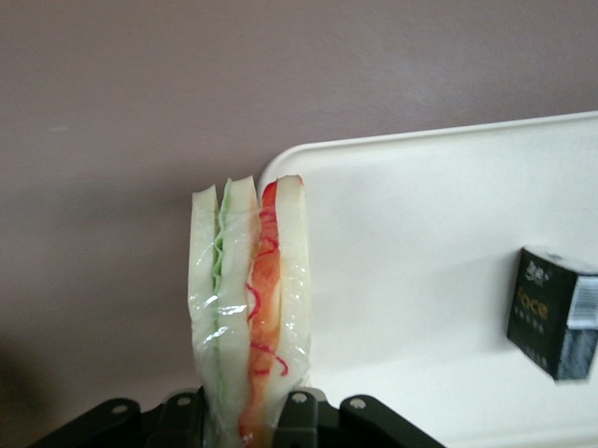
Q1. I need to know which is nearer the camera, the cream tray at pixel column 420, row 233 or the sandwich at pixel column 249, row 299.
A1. sandwich

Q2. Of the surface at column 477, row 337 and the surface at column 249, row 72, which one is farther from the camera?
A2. surface at column 477, row 337

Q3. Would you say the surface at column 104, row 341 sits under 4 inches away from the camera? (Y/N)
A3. N.

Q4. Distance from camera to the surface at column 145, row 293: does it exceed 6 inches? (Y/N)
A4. Y.

